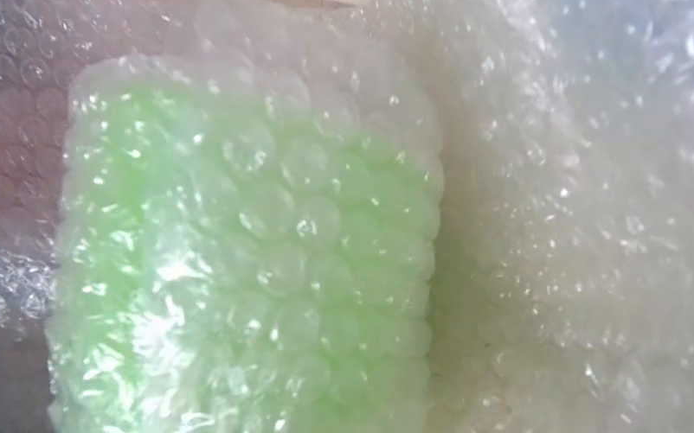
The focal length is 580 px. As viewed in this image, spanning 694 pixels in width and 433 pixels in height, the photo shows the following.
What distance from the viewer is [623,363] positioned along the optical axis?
11.9cm

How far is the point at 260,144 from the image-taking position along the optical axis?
0.110 m

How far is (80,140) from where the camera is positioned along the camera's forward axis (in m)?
0.119

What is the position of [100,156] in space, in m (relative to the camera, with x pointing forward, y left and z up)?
(0.116, 0.043, 0.009)

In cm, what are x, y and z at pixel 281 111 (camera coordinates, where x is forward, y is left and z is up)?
(11.1, 1.1, 1.6)

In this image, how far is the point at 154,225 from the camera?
0.111 meters

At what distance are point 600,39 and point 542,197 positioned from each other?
38 mm

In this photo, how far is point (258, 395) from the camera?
110 millimetres

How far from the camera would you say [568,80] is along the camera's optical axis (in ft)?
0.363

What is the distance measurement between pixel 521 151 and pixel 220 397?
0.260ft

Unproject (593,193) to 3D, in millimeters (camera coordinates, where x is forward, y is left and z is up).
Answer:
(116, -51, 4)

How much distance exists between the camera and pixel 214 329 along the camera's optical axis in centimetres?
10.8

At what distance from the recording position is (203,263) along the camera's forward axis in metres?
0.108

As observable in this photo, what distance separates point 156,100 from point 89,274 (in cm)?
3.4

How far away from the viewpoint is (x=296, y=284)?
110 mm
